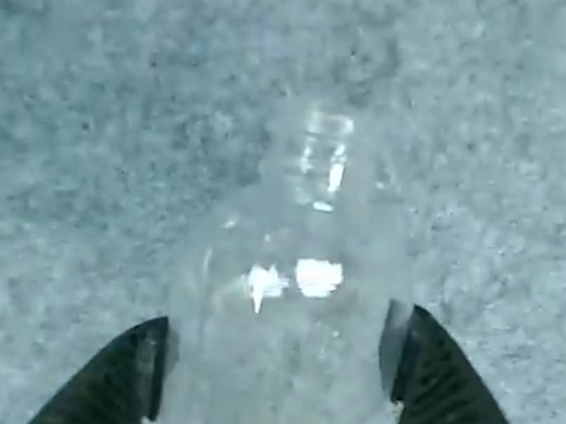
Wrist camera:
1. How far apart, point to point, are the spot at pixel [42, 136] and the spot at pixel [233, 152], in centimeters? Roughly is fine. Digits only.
4
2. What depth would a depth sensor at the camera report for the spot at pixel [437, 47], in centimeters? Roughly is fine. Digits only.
14
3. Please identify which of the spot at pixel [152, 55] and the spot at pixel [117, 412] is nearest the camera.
spot at pixel [117, 412]
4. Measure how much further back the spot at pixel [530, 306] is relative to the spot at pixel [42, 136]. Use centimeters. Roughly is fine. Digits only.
2
